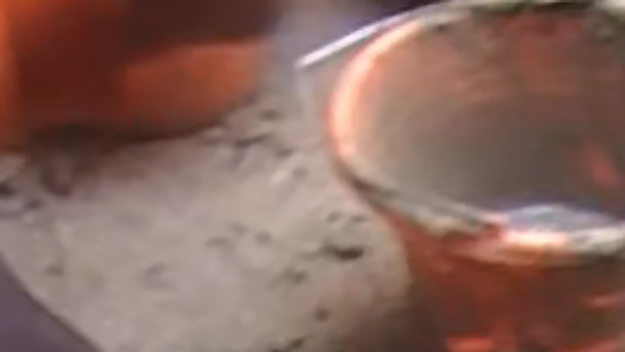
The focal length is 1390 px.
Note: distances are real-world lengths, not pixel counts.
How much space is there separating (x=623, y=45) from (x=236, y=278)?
1.035ft

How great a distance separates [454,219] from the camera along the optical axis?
724mm

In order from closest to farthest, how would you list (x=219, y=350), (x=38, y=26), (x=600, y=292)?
(x=38, y=26) → (x=600, y=292) → (x=219, y=350)

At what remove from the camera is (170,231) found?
3.354 feet

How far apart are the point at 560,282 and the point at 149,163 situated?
0.41 meters

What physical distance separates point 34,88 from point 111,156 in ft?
2.22

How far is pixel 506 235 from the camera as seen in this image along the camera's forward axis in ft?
2.34

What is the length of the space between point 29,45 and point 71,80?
0.02 meters

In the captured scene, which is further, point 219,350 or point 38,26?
point 219,350

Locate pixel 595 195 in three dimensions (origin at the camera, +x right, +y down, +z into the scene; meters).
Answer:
(0.191, 0.014, 0.925)

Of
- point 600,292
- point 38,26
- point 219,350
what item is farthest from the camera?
point 219,350

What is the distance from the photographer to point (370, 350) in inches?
35.99

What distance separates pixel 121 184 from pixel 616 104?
15.72 inches

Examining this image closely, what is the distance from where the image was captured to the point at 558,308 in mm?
788

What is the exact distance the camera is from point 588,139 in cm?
90.1

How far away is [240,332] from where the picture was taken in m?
0.91

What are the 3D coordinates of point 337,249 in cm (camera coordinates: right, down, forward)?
(1.8, 5.2, 98.6)

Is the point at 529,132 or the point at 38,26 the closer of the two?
the point at 38,26

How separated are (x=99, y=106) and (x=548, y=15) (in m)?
0.49

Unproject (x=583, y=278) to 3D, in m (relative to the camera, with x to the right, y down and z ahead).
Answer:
(0.151, 0.057, 0.766)

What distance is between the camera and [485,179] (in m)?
0.94

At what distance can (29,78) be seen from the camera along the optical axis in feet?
1.34
